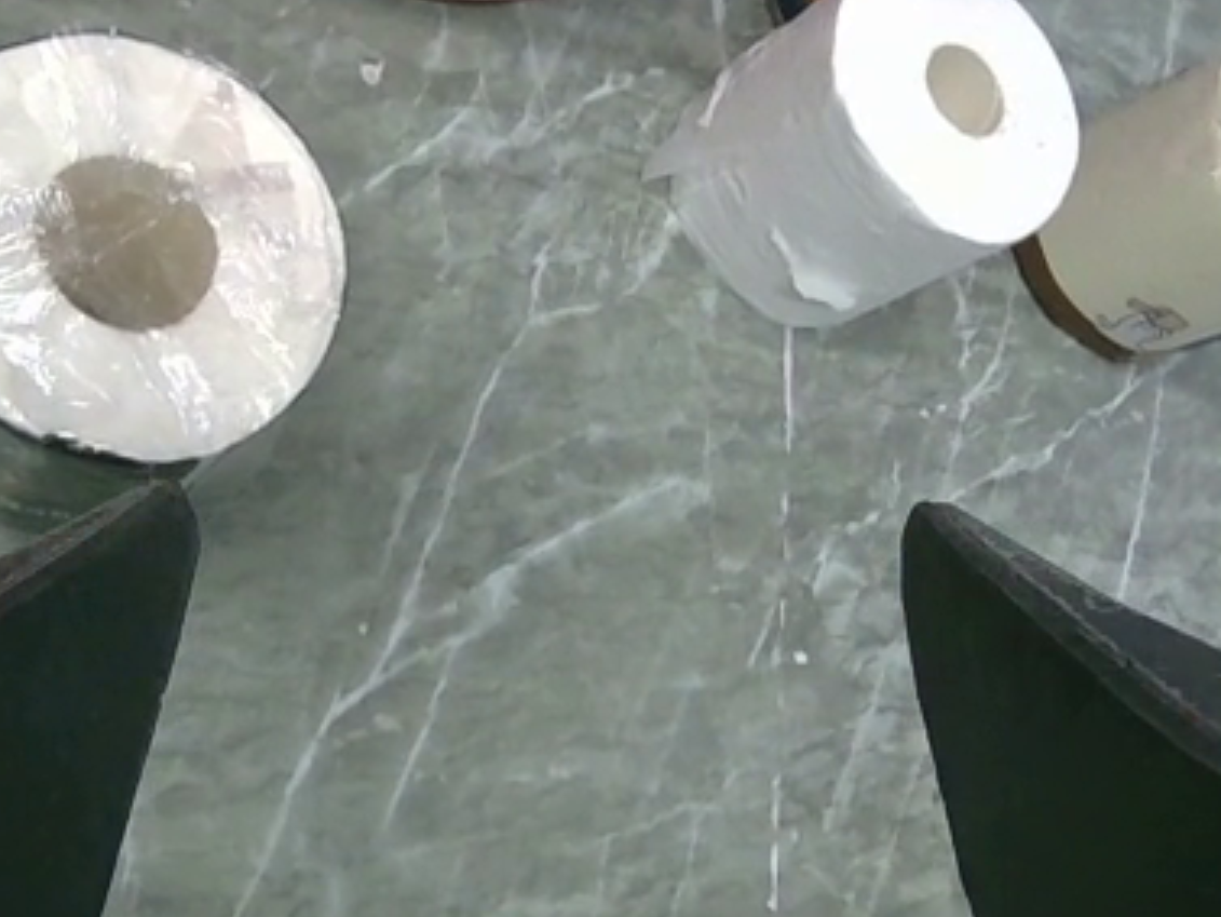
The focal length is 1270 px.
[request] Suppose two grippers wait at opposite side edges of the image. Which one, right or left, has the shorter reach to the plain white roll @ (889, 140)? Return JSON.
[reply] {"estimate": "right"}
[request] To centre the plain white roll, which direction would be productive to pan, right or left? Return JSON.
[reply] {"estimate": "right"}
